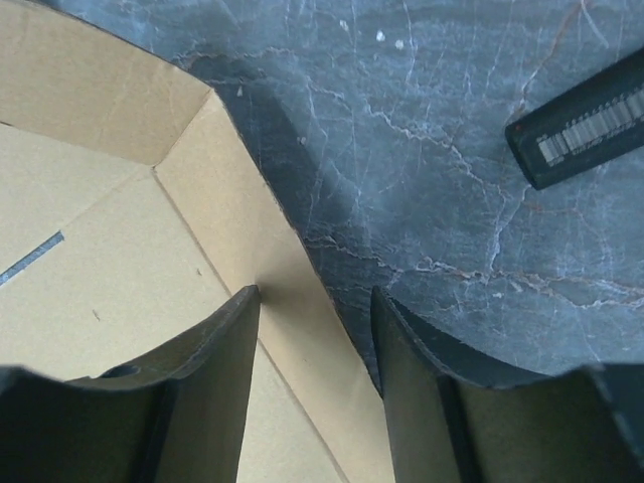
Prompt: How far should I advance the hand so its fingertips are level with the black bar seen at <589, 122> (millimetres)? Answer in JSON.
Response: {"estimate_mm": 21}

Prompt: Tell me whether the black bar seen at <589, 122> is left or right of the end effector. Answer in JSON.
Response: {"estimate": "right"}

